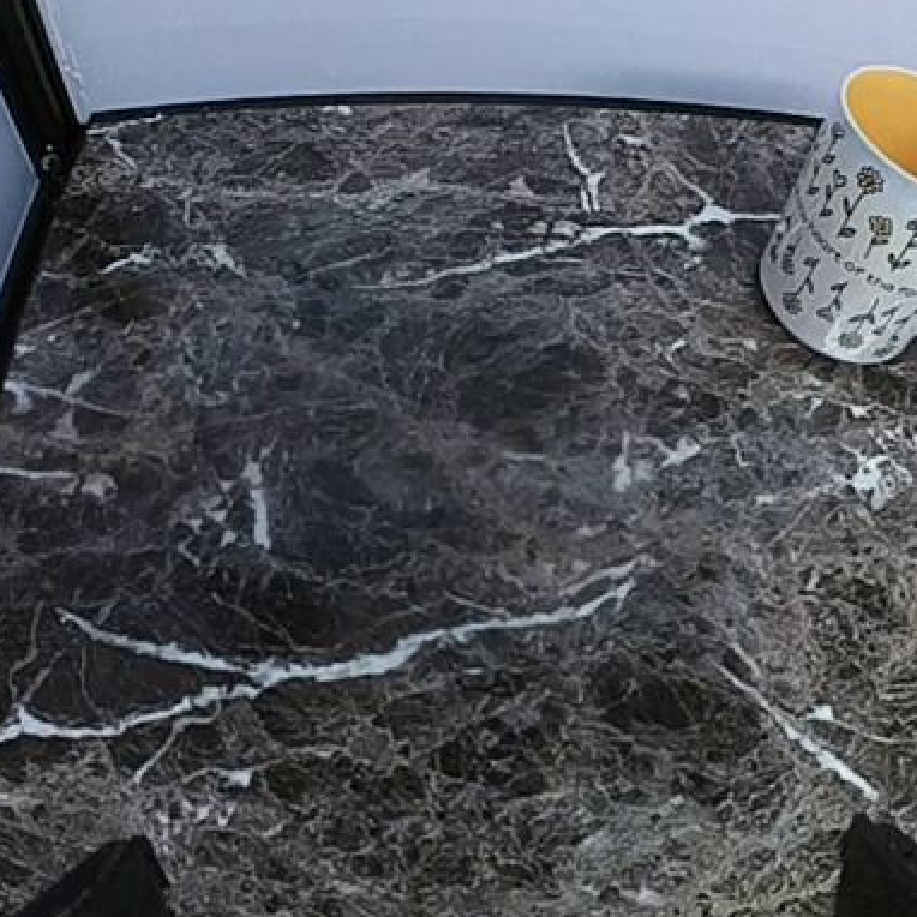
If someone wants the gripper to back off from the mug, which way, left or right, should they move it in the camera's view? Left.
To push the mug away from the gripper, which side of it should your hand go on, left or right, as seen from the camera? Left.
